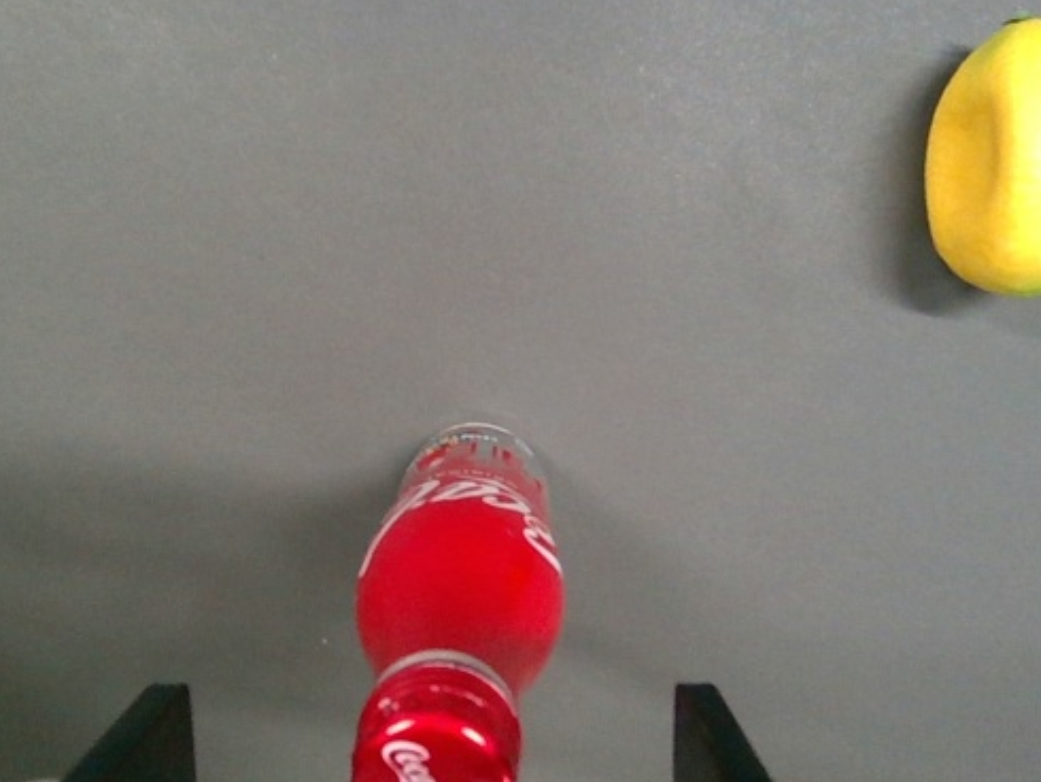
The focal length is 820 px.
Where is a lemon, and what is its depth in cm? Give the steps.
Pixel: (1029, 160)
Edges: (1027, 18), (1027, 294)
Size in pixels = 294 − 18 = 276 px
Real size ≈ 8.5 cm
Depth = focal length × real size / size in pixels = 820 × 8.5 / 276 = 25.3 cm
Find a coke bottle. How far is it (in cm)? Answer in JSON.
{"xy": [453, 621], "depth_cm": 15.9}
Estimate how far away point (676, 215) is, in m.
0.29
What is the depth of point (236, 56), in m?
0.28
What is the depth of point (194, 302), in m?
0.30
